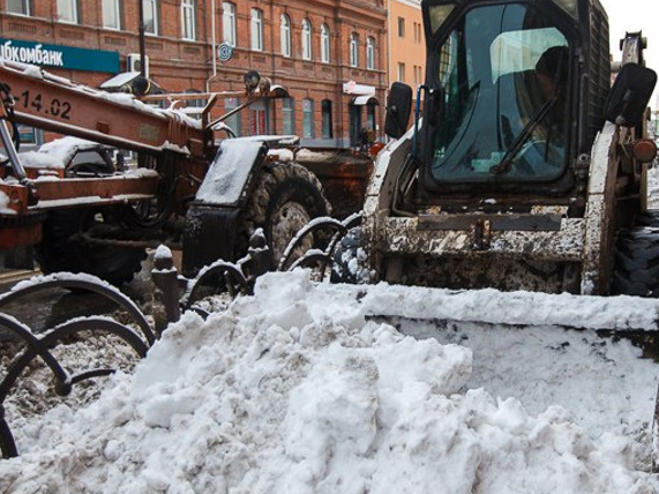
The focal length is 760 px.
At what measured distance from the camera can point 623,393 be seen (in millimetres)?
3345

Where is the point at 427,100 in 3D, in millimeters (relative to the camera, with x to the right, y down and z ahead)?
(649, -962, 4939)

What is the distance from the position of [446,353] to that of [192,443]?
43.6 inches

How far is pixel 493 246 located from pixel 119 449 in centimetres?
222

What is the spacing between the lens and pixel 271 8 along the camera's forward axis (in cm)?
3189

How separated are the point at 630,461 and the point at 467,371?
0.73m

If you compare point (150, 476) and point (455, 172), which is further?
point (455, 172)

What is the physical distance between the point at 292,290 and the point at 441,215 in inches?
44.4

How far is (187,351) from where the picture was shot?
3.49 metres

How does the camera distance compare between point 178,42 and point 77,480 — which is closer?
point 77,480

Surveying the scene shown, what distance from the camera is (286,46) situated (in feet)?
109

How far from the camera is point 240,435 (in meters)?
2.94

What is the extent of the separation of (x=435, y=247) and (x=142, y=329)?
1663 mm

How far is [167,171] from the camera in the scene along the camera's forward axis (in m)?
7.35

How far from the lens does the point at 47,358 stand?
11.2ft

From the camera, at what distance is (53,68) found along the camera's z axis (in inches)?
895

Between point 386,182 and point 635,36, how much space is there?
2.00m

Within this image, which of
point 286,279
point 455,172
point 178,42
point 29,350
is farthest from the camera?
point 178,42

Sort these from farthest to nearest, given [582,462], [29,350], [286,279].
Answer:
[286,279]
[29,350]
[582,462]

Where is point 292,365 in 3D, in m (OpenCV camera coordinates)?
(-0.15, 0.50, 3.21)

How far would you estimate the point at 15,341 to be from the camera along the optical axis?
3598 millimetres

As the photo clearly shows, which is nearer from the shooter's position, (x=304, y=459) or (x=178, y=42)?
(x=304, y=459)

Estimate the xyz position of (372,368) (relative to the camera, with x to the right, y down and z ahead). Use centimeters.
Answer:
(17, 48, 300)
